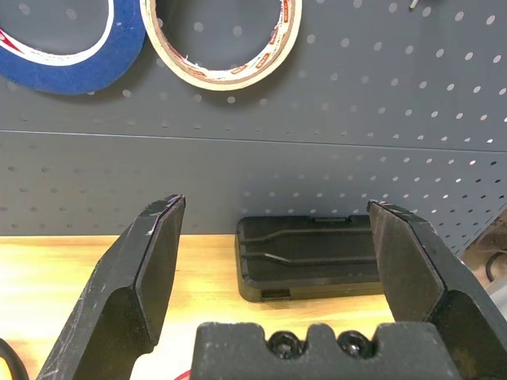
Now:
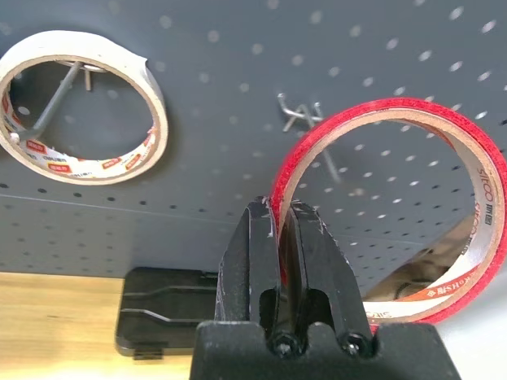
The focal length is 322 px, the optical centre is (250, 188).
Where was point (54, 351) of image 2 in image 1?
[183, 300]
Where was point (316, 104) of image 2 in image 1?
out of view
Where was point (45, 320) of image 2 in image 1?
hidden
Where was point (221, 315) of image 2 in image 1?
on the gripper
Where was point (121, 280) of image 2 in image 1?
[229, 235]
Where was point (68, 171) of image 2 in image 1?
[204, 75]
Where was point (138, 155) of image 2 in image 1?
[267, 54]
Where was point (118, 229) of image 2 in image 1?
[231, 167]
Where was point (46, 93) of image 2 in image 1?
out of view
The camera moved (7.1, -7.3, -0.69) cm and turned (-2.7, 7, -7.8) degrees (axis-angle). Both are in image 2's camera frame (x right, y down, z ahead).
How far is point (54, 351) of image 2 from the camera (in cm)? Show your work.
Match in image 1: (183, 300)
Lens distortion: small
Corrected for the turn = (183, 300) rotated by (2.7, -7, 7.8) degrees = (128, 274)
Parallax in y = 274 - 351 = -77 px
Pixels from centre = 274 - 188 = 86 px
Depth = (focal length · move down - pixels from centre · move ahead) / parallax = (322 · (-7.3) - 86 · (-0.69)) / (-77) = (-2350.6 - (-59.34)) / (-77) = -2291.26 / (-77) = 29.8 cm
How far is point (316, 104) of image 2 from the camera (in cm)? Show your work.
Match in image 1: out of view, so can't triangulate
Estimated depth ≈ 21.0 cm
